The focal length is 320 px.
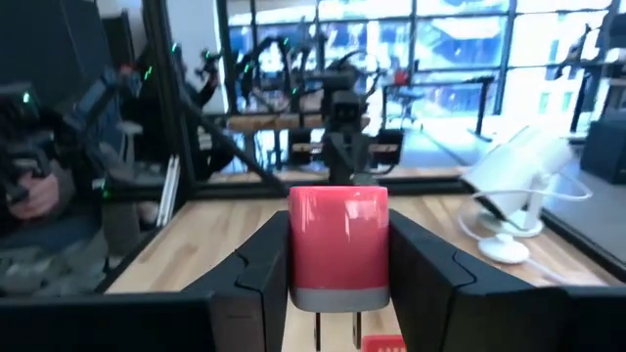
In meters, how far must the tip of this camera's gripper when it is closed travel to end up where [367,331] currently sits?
0.32

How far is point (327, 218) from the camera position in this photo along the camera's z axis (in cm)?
9.2

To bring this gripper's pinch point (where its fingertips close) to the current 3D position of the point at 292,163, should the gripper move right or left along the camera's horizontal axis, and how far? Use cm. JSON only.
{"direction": "left", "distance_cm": 4.2}

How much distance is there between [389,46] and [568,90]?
6.627 feet

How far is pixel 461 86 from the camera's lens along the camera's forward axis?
159.20 inches

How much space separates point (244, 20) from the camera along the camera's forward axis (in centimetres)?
357.9

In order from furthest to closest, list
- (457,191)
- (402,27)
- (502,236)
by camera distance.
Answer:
1. (402,27)
2. (457,191)
3. (502,236)

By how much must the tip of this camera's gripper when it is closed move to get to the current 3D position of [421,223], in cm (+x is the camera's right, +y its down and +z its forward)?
(19.8, 7.7, 49.6)

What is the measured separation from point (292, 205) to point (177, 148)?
675 millimetres

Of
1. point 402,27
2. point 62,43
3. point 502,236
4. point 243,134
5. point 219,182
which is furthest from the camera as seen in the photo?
point 402,27

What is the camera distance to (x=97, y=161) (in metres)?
0.74

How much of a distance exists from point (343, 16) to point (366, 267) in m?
4.25

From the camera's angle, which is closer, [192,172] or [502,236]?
[502,236]

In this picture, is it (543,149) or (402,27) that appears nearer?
(543,149)

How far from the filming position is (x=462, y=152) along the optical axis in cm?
343.1

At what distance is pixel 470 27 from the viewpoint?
3.86 m

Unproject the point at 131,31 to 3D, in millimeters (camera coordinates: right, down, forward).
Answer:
(-1892, -1486, 3322)

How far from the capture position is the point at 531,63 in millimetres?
3841

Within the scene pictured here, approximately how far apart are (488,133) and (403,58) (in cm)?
141.2

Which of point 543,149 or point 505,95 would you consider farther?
point 505,95

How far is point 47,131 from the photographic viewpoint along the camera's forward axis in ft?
2.13

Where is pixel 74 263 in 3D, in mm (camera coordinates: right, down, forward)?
(-1118, 428, 1491)

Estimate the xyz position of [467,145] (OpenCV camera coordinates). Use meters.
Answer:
(1.790, -0.321, 3.652)

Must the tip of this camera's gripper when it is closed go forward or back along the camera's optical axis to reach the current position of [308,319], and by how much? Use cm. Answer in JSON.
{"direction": "forward", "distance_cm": 28.7}

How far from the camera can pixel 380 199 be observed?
0.313 feet

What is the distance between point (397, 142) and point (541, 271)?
28.1cm

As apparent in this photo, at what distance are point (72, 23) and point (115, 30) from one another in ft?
1.59
